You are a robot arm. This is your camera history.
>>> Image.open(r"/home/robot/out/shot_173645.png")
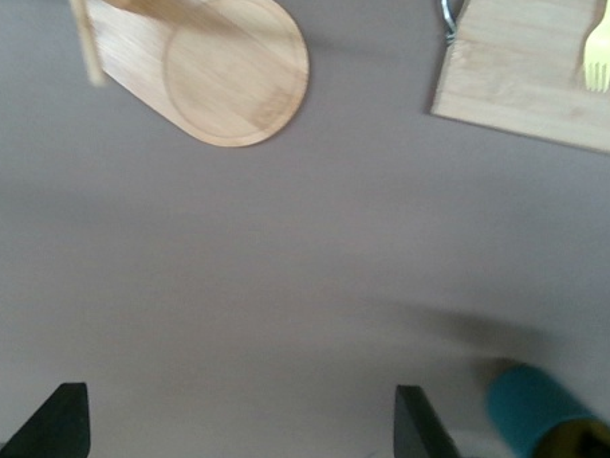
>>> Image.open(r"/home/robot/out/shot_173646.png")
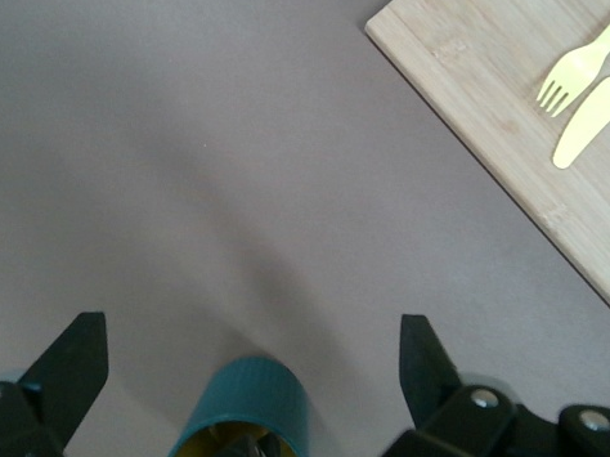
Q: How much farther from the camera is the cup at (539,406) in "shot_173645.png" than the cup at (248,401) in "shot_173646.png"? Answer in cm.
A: 15.3cm
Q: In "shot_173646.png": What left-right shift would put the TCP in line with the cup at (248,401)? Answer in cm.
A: 1.0cm to the left
